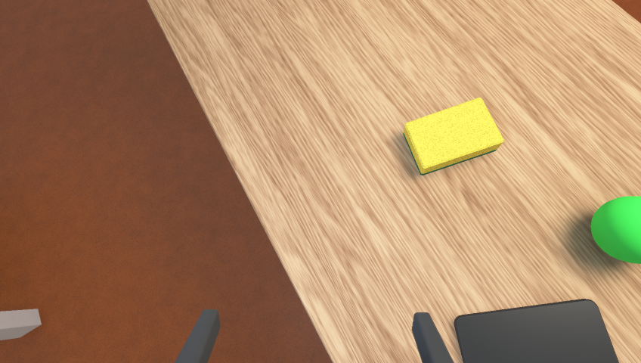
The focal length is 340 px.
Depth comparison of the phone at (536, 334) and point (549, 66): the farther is point (549, 66).
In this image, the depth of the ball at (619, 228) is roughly 32.1 centimeters.
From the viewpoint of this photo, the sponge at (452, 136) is 40.1 centimeters away.
